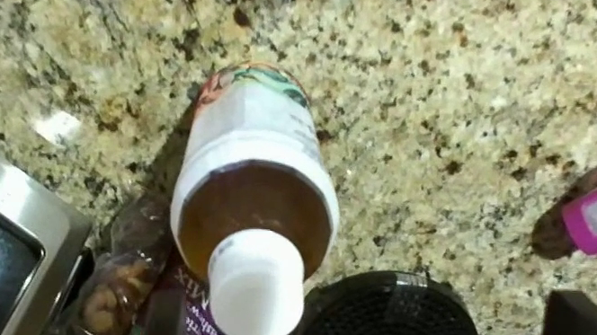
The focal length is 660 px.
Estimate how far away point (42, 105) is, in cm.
38.5
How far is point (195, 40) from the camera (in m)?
0.37
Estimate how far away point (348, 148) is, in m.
0.40
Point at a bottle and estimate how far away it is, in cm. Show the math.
Position in the image: (254, 215)
Opposite edges: (172, 227), (331, 181)
Span in pixels = √((331 - 172)² + (227 - 181)²) = 166 px
True span ≈ 6.3 cm
Distance = focal length × true span / span in pixels = 660 × 6.3 / 166 = 25.0 cm
